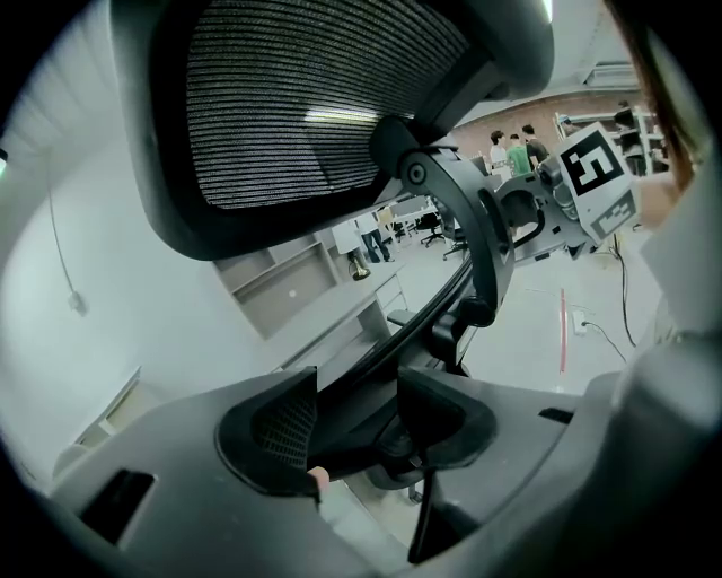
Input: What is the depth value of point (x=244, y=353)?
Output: 879 millimetres
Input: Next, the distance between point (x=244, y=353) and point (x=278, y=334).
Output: 264 millimetres
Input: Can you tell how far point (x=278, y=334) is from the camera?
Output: 914 millimetres
